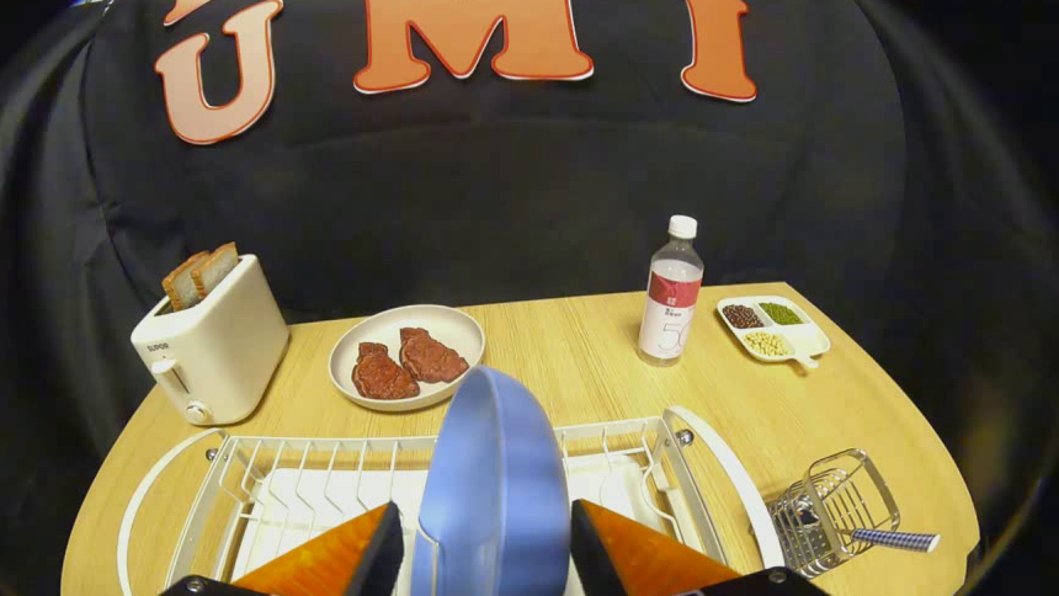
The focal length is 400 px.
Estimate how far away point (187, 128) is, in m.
0.447
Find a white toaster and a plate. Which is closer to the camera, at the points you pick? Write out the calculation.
White toaster: pixel (209, 349), depth ≈ 35.2 cm
Plate: pixel (451, 326), depth ≈ 53.8 cm
Depths: 35.2 < 53.8
Answer: white toaster
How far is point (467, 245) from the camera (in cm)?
62.9
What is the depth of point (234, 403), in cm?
39.8
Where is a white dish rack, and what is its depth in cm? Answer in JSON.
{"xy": [298, 484], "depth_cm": 33.5}
